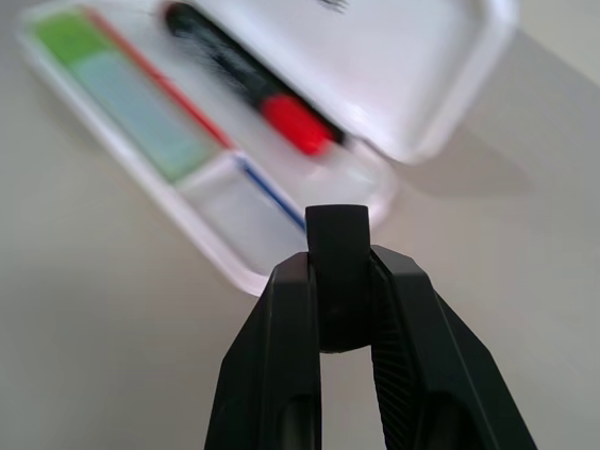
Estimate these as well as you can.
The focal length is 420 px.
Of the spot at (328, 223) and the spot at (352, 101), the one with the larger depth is the spot at (352, 101).
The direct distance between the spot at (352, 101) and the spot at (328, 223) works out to 13 cm.
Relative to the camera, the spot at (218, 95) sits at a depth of 23 cm.
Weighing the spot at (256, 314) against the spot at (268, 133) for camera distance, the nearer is the spot at (256, 314).
